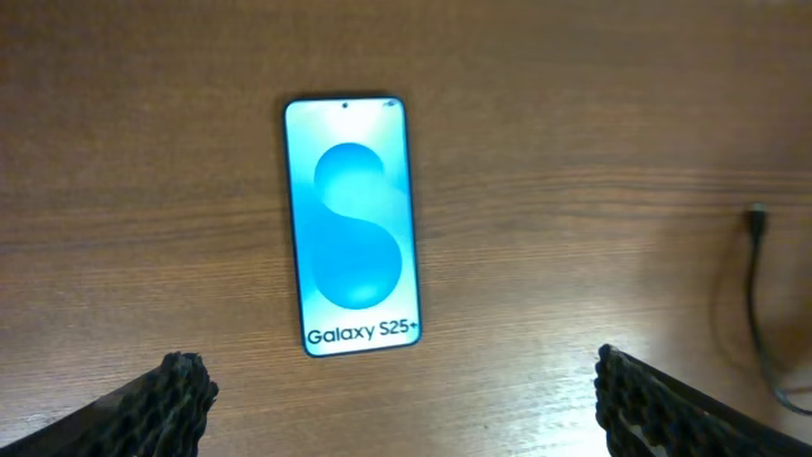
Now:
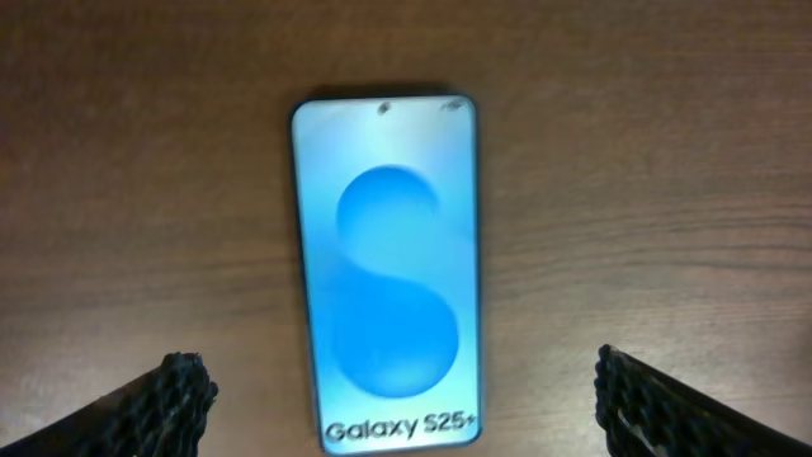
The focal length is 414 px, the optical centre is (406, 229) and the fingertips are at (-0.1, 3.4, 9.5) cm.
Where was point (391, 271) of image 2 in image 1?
[354, 216]
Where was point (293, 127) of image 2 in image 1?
[286, 118]
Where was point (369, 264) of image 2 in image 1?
[339, 211]
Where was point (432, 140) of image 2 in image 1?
[376, 126]
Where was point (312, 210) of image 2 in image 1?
[298, 173]
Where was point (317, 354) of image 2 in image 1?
[301, 278]
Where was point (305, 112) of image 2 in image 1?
[293, 108]
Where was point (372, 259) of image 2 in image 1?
[341, 208]
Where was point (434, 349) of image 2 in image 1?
[384, 273]
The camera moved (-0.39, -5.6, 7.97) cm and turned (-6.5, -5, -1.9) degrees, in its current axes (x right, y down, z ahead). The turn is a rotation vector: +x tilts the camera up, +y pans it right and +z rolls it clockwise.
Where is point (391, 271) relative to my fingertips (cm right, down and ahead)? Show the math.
In image 1: (354, 216)
Lens distortion: small
Without the rotation = (354, 216) rotated by (6.5, 5, 1.9) degrees = (391, 168)
Shift in y = 168 - 271 = -103 px
Pixels from centre = 168 - 229 = -61 px
Depth = (focal length × move down - pixels from centre × move ahead) / shift = (414 × (-5.6) - (-61) × 7.97) / (-103) = (-2318.4 - (-486.17)) / (-103) = -1832.23 / (-103) = 17.8 cm
Right of the camera = (x - centre x) × depth / focal length = (391 - 406) × 17.8 / 414 = -0.6 cm
Down from the camera = (y - centre y) × depth / focal length = (271 - 229) × 17.8 / 414 = 1.8 cm
Offset = (right, down, depth) - fingertips = (-0.6, 1.8, 17.8) - (-0.1, 3.4, 9.5) = (-0.5, -1.6, 8.3) cm
Would the fingertips close on that exact spot? no
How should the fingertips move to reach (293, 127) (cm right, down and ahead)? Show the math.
In image 1: (286, 118)
Lens distortion: small
Without the rotation = (286, 118) rotated by (6.5, 5, 1.9) degrees = (325, 65)
Shift in y = 65 - 127 = -62 px
Pixels from centre = 65 - 229 = -164 px
Depth = (focal length × move down - pixels from centre × move ahead) / shift = (414 × (-5.6) - (-164) × 7.97) / (-62) = (-2318.4 - (-1307.08)) / (-62) = -1011.32 / (-62) = 16.3 cm
Right of the camera = (x - centre x) × depth / focal length = (293 - 406) × 16.3 / 414 = -4.4 cm
Down from the camera = (y - centre y) × depth / focal length = (127 - 229) × 16.3 / 414 = -4.0 cm
Offset = (right, down, depth) - fingertips = (-4.4, -4.0, 16.3) - (-0.1, 3.4, 9.5) = (-4.3, -7.4, 6.8) cm
Would the fingertips close on that exact spot? no
